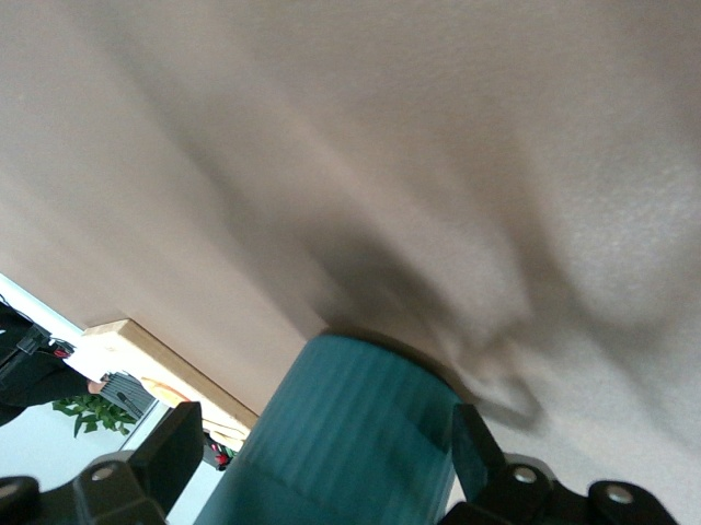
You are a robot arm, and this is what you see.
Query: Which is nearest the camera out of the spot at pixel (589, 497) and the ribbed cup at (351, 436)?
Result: the spot at pixel (589, 497)
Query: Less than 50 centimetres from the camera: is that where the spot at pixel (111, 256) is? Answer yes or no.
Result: yes
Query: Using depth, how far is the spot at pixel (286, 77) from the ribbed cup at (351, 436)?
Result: around 10.6 centimetres
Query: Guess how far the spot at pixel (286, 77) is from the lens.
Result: around 9.0 centimetres
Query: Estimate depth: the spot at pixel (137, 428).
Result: around 62.9 centimetres
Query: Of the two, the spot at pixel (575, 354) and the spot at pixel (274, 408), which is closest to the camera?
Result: the spot at pixel (575, 354)
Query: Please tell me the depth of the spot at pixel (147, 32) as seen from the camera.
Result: around 10.0 centimetres
